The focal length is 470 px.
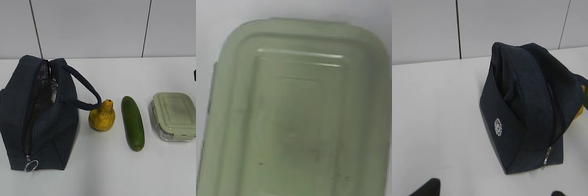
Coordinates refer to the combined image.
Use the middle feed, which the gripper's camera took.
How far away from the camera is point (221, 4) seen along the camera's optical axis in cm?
35.7

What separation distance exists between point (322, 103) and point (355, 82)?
0.86 inches

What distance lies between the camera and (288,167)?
265mm

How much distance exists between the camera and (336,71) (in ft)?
0.901

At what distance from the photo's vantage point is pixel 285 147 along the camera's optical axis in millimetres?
267

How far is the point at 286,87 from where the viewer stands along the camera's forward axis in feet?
0.904

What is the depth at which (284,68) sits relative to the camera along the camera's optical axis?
0.278 metres

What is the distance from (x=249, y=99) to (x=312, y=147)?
0.046 meters

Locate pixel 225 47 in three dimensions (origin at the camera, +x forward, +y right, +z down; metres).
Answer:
(0.288, -0.041, -0.031)

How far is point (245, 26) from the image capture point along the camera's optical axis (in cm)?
29.0

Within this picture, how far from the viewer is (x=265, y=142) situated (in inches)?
10.62

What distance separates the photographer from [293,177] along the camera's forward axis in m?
0.263

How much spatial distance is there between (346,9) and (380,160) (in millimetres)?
127

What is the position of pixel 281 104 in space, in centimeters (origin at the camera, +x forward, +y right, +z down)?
(27.4, -0.7, 0.4)

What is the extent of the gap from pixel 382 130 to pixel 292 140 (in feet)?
0.165

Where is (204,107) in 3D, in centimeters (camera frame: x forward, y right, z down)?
(34.1, -6.5, 0.7)
